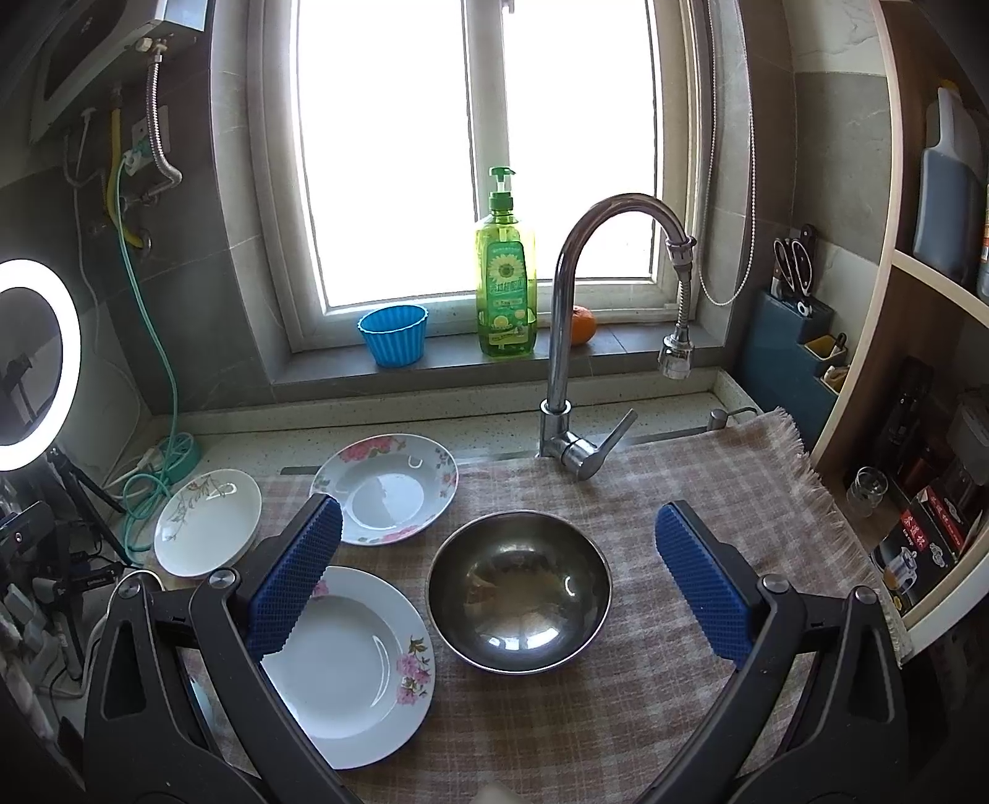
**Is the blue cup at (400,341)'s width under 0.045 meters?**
No.

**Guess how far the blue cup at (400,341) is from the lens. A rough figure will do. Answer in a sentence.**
The blue cup at (400,341) is at a depth of 55 centimeters.

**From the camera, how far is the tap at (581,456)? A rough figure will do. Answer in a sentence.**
The tap at (581,456) is at a depth of 42 centimeters.

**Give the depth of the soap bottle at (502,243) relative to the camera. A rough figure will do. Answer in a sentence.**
The distance from the camera to the soap bottle at (502,243) is 49 centimeters.

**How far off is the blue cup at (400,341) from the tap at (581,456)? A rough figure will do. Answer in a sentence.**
Taking depth into account, the tap at (581,456) and the blue cup at (400,341) are 31 centimeters apart.

